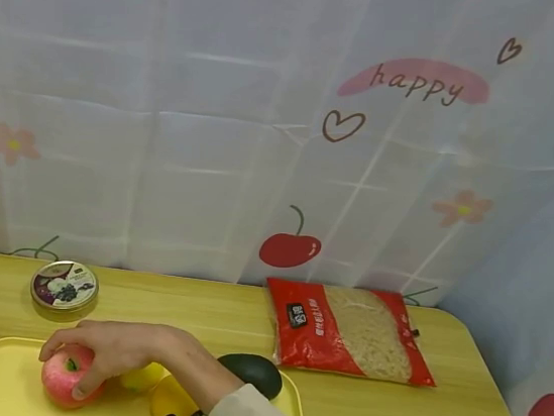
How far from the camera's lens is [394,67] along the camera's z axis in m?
0.58

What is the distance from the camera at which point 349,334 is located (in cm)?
73.3

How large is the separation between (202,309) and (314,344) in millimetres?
169

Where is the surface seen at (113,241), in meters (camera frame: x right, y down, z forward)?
(-0.249, 0.057, 0.712)

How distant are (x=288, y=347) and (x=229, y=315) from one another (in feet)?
0.33

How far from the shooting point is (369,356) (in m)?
0.72

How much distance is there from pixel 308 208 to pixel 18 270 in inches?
17.96

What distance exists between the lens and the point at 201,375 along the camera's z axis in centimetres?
45.7

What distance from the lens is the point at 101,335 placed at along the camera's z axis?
49.4 cm

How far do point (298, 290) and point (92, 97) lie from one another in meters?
0.44

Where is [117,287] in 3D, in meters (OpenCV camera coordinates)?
(-0.247, 0.140, 0.722)

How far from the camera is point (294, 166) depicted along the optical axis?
2.159 ft

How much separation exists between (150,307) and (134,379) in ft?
0.52

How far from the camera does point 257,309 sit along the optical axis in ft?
2.47

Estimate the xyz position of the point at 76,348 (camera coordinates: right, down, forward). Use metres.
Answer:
(-0.236, 0.188, 0.535)

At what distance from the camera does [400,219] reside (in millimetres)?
750

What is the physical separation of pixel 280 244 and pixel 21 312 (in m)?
0.41

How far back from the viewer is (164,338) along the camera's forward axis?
48.0 centimetres
